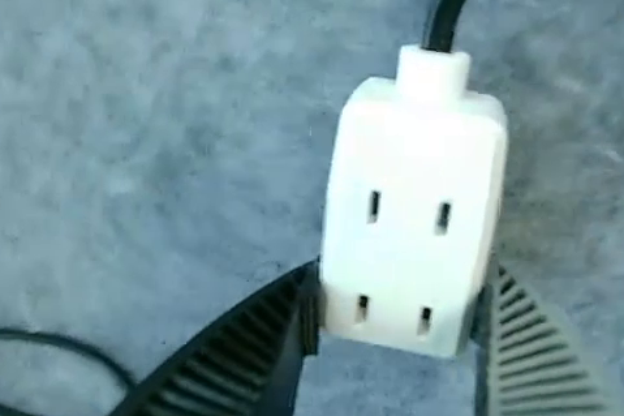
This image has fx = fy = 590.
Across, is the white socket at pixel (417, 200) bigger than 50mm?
no

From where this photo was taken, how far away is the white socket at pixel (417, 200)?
11.2cm

